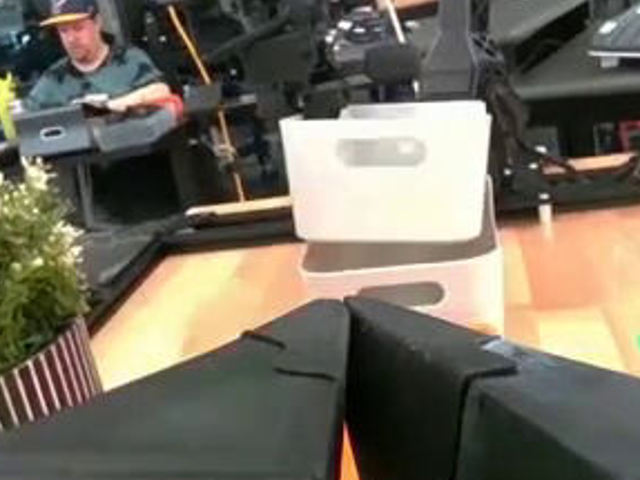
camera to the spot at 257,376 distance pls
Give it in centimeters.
About 7 centimeters
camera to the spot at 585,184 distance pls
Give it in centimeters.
About 74 centimeters
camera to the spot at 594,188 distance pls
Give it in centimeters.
About 74 centimeters
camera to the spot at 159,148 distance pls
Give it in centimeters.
About 227 centimeters
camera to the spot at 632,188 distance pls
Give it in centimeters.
About 73 centimeters
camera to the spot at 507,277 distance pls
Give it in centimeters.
About 64 centimeters
